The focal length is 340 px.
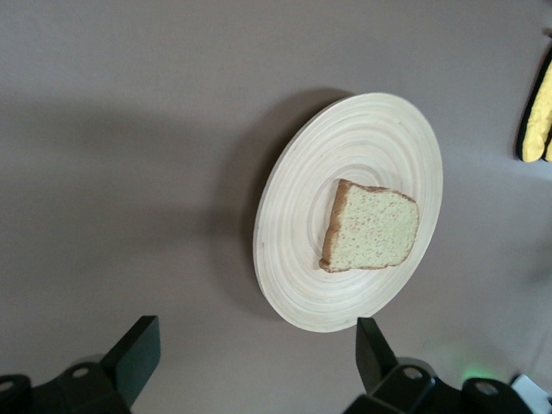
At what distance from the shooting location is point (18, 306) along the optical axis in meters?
0.279

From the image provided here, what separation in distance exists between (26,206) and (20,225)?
1.6 cm

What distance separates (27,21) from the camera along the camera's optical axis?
0.761 feet

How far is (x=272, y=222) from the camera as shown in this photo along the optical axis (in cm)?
35.4

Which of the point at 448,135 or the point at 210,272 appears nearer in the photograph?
the point at 210,272

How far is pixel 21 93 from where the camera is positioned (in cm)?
24.1

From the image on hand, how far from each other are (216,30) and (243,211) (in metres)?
0.180

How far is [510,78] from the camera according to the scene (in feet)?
1.862

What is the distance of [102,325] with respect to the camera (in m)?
0.321

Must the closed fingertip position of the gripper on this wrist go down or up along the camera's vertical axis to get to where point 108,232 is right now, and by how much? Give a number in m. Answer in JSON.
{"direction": "up", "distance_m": 0.043}

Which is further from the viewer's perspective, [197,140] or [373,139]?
[373,139]

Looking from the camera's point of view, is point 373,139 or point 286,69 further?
point 373,139

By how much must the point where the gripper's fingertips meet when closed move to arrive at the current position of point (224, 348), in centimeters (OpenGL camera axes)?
(-5.6, -10.7, -24.7)

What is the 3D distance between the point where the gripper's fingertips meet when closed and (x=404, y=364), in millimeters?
76

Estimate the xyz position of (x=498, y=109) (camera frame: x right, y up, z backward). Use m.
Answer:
(0.382, 0.177, -0.576)

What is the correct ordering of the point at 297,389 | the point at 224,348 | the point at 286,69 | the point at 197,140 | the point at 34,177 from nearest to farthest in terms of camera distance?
the point at 34,177 < the point at 197,140 < the point at 286,69 < the point at 224,348 < the point at 297,389

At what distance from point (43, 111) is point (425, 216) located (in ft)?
1.558

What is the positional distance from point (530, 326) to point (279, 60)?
1.163 metres

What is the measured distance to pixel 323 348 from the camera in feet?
1.698

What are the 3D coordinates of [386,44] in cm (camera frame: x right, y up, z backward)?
(13.3, 20.4, -40.8)

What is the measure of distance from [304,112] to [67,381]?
1.095 feet

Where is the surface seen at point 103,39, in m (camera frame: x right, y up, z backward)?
(-0.136, 0.133, -0.257)

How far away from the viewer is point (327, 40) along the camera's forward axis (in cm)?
36.2

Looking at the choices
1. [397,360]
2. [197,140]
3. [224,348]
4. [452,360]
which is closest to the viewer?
[397,360]

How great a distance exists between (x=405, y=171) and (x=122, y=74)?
1.189ft

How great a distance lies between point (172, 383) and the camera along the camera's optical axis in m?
0.384

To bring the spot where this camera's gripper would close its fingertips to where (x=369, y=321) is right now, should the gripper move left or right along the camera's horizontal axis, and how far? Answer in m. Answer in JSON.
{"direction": "right", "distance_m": 0.050}
